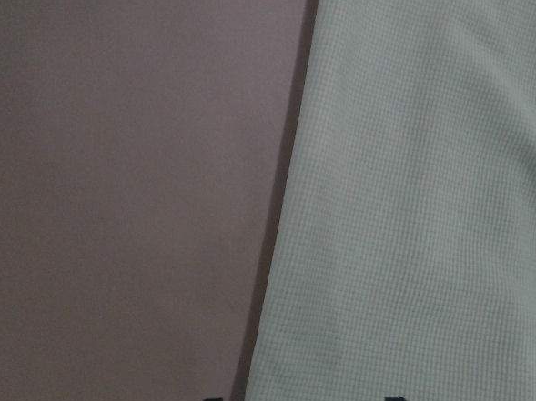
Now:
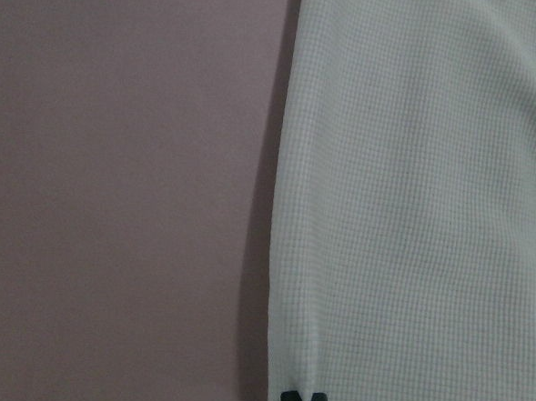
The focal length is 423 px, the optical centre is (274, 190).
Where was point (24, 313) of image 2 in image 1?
[41, 353]
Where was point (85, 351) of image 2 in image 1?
[97, 390]
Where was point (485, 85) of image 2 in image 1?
[485, 136]
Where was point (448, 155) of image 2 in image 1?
[448, 204]
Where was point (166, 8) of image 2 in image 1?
[183, 62]
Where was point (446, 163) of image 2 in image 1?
[446, 212]
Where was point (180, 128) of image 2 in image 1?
[193, 177]
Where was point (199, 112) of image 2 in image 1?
[212, 161]
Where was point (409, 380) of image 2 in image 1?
out of view
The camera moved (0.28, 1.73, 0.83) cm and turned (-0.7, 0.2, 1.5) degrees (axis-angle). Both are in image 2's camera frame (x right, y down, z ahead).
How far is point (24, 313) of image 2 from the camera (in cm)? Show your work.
Same point in image 1: (41, 353)
Lens distortion: small
Without the rotation = (41, 353) rotated by (0.7, -0.2, -1.5) degrees = (44, 353)
Disparity in y = 353 - 313 = 40 px
Pixels from centre = 353 - 190 = 163 px
Depth = (focal length · move down - pixels from centre · move ahead) / disparity = (423 · 1.73 - 163 · 0.83) / 40 = (731.79 - 135.29) / 40 = 596.5 / 40 = 14.9 cm
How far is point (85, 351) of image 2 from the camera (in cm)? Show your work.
Same point in image 1: (97, 390)
Lens distortion: small
Without the rotation = (97, 390) rotated by (0.7, -0.2, -1.5) degrees = (101, 389)
Disparity in y = 389 - 351 = 38 px
Pixels from centre = 389 - 190 = 199 px
Depth = (focal length · move down - pixels from centre · move ahead) / disparity = (423 · 1.73 - 199 · 0.83) / 38 = (731.79 - 165.17) / 38 = 566.62 / 38 = 14.9 cm
